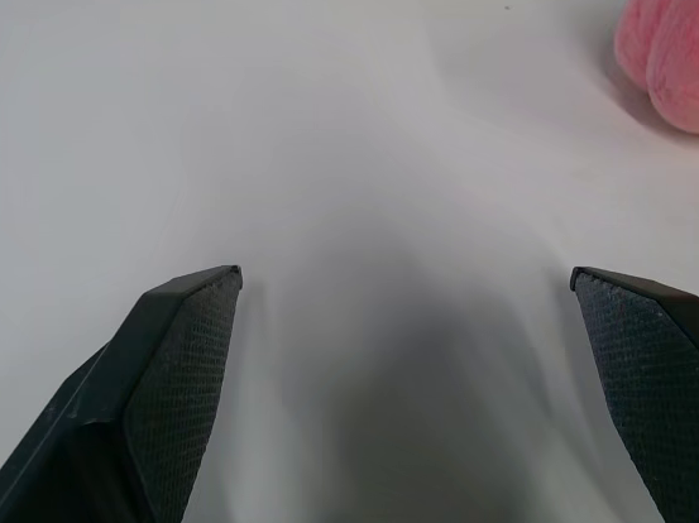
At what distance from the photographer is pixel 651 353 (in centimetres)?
7.4

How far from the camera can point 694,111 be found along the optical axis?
13.5 cm

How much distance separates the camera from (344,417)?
0.10m

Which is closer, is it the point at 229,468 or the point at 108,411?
the point at 108,411

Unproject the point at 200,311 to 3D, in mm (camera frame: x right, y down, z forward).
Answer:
(-24, 8, 81)

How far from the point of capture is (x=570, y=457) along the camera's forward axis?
0.10 m

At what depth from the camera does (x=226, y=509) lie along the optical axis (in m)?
0.10

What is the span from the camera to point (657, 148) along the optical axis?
0.493 ft

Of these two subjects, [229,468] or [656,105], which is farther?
[656,105]

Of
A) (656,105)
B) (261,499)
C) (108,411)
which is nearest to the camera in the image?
(108,411)

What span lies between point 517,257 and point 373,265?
0.118 ft

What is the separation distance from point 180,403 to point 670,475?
2.76 inches

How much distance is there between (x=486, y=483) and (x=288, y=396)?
43 millimetres

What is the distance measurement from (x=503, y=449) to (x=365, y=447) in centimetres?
2.7

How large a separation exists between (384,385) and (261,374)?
0.03m

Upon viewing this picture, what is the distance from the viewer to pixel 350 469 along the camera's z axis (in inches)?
3.89

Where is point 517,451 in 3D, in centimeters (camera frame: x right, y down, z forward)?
(3.3, 3.7, 9.8)

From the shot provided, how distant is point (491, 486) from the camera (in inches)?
3.79

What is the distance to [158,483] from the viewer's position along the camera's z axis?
0.07 metres

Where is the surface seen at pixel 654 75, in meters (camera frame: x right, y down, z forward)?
(0.086, -0.053, 0.136)

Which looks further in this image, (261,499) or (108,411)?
(261,499)

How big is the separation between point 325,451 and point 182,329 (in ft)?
0.14

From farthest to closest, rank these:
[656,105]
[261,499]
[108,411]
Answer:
[656,105]
[261,499]
[108,411]
